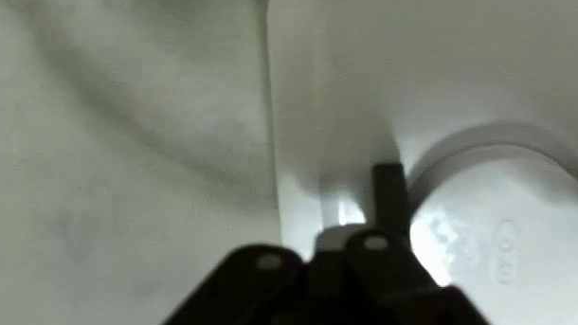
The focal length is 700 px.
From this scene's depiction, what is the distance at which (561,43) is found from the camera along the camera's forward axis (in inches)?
7.24

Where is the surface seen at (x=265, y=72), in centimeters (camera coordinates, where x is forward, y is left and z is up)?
(25.8, 0.8, 3.3)

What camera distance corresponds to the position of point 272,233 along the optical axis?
0.903 feet

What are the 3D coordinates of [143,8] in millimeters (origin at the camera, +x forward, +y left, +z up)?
(257, 51, 56)

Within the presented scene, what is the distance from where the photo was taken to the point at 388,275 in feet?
0.38

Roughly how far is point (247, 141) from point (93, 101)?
0.06 metres

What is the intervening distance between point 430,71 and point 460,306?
106 mm

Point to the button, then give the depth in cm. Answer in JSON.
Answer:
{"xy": [508, 249], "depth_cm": 18.9}

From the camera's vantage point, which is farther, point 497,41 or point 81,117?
point 81,117

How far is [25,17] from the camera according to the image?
0.856ft

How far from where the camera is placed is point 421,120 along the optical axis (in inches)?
7.71

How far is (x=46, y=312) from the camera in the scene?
291mm

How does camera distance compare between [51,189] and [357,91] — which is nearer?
[357,91]

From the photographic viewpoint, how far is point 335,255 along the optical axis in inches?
5.11

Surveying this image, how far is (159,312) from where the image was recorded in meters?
0.29

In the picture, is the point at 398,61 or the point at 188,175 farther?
the point at 188,175

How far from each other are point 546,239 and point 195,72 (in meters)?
0.14

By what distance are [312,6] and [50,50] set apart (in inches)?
4.51
